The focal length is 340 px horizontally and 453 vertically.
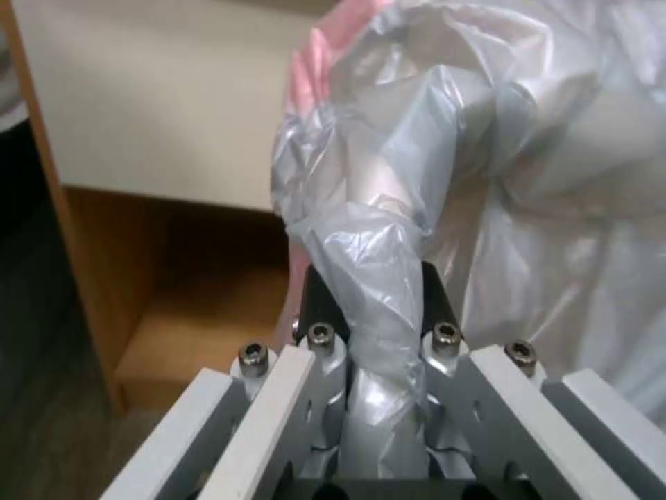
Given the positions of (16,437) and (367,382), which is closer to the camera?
(367,382)

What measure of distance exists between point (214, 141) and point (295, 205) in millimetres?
195

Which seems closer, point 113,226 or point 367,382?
point 367,382

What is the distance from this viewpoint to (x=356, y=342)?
0.101 m

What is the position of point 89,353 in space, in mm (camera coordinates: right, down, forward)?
(-369, 119, 508)

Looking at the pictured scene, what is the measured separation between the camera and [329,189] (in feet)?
0.384

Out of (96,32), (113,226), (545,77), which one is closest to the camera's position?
(545,77)

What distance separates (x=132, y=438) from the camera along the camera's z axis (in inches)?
17.59

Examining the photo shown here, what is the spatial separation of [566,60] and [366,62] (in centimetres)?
7.1

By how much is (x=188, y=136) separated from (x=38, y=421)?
0.388 meters

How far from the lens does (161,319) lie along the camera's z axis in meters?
0.502

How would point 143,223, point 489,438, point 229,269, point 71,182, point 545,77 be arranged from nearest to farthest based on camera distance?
point 489,438, point 545,77, point 71,182, point 143,223, point 229,269

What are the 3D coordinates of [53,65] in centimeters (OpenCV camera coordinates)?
(-21.8, -10.7, 26.1)

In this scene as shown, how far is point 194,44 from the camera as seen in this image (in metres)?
0.256

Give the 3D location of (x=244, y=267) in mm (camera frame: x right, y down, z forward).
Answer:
(-157, 25, 600)

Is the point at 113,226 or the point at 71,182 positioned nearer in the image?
the point at 71,182

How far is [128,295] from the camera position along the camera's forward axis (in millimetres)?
451

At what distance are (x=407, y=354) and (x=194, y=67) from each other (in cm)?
24.9

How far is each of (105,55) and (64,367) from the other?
39.8cm

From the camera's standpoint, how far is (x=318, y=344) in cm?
9.5

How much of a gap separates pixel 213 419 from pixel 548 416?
0.072 meters

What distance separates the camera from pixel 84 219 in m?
0.345

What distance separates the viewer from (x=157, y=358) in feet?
1.517
